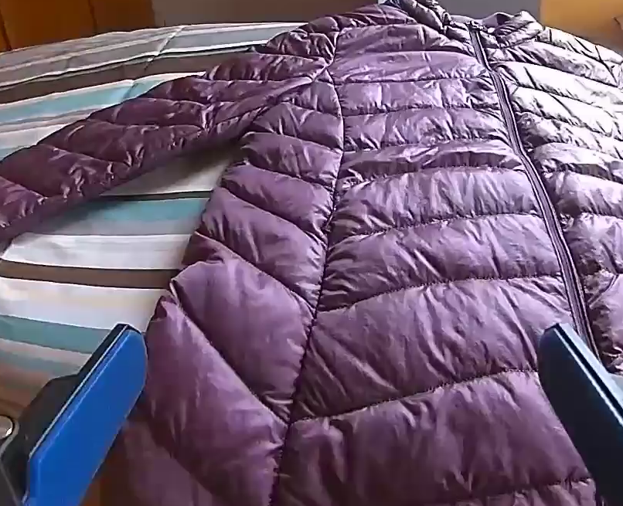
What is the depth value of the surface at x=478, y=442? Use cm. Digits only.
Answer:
16.3
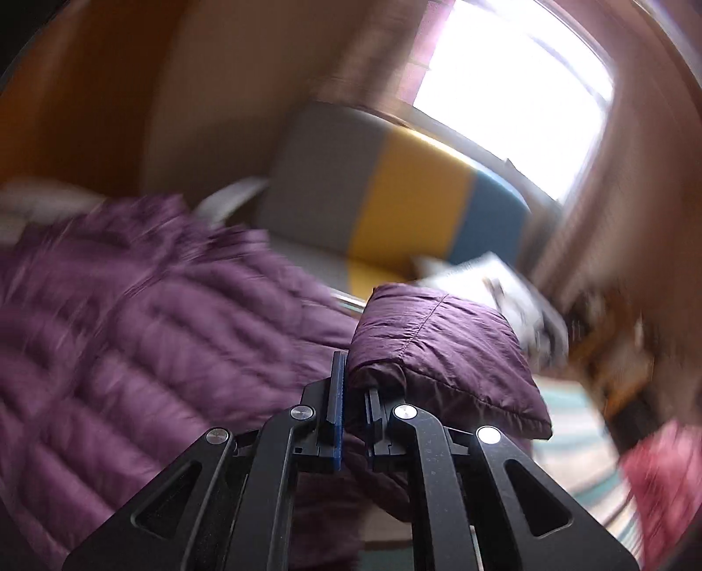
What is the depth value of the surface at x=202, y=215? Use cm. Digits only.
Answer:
53.5
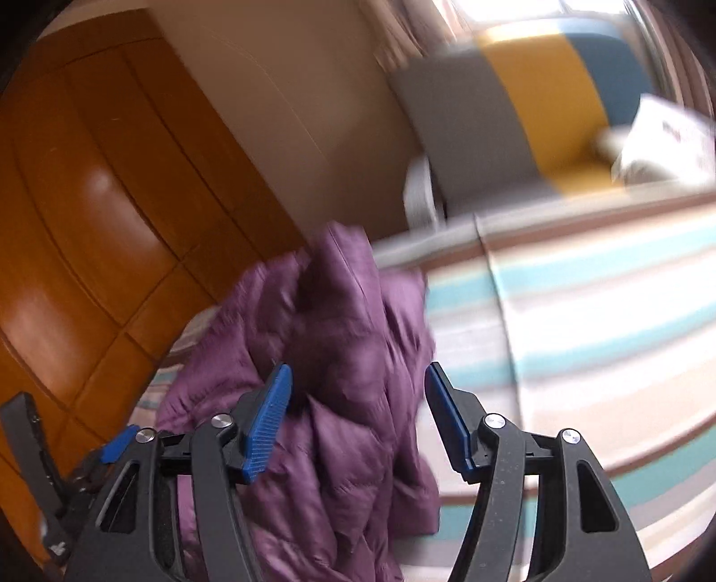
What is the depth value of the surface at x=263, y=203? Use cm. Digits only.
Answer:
151.9
